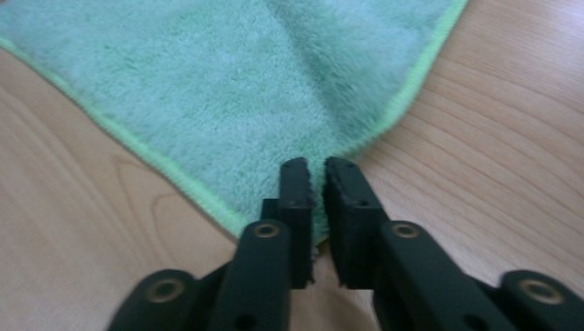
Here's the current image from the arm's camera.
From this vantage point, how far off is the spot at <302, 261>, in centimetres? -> 7.7
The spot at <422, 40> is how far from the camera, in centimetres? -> 13.8
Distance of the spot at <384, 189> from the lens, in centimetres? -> 11.6
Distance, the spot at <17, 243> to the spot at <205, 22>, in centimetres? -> 13.3
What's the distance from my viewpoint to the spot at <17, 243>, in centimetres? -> 11.8
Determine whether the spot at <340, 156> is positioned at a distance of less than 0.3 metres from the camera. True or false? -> true
